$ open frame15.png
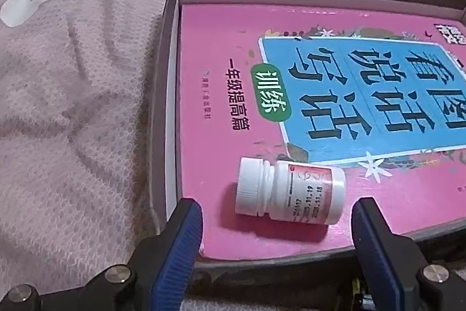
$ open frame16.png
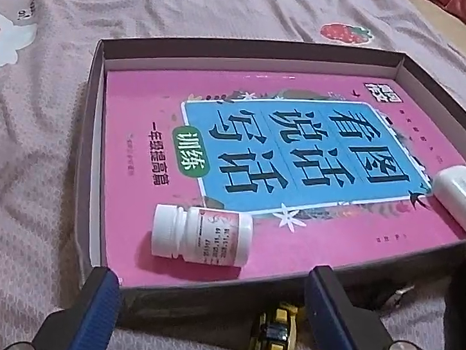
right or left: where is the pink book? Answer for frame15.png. Right.
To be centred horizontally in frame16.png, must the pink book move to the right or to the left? Right.
